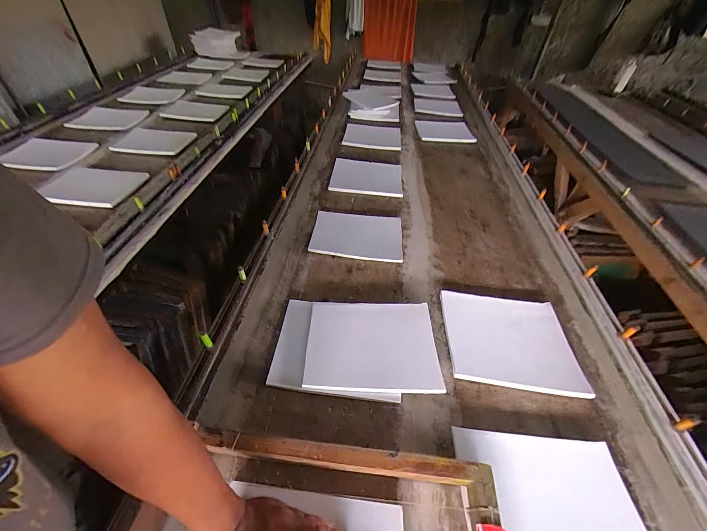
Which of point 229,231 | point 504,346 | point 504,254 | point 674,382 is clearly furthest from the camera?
point 229,231

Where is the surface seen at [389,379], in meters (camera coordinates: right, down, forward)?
(0.071, 0.221, 0.590)

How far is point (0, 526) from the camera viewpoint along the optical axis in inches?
9.36

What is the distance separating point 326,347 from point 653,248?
1.158 m

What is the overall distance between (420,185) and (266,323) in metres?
0.728

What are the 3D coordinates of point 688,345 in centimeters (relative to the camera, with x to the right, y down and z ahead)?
(119.4, 28.6, 108.2)

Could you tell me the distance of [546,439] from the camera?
53.4cm

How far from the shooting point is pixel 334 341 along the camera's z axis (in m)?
0.648

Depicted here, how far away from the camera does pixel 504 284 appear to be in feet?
2.616

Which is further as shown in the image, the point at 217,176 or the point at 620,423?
the point at 217,176

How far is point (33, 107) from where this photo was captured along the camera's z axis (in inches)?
45.79

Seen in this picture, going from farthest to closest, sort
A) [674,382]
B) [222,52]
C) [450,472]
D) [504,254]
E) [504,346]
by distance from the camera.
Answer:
[222,52] → [674,382] → [504,254] → [504,346] → [450,472]

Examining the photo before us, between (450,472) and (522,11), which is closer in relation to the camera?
(450,472)

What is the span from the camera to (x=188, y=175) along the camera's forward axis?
3.339ft

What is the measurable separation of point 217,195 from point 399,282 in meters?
1.181

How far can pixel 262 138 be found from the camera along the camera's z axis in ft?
5.940

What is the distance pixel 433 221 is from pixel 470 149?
0.573 meters

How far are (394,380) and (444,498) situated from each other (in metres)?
0.191

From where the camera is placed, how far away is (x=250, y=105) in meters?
1.404

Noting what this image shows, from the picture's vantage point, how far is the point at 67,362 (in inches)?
9.69

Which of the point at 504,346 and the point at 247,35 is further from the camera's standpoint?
the point at 247,35

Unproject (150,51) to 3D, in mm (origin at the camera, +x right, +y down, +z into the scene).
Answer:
(-1170, -1232, 1753)

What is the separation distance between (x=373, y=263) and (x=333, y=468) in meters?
0.485
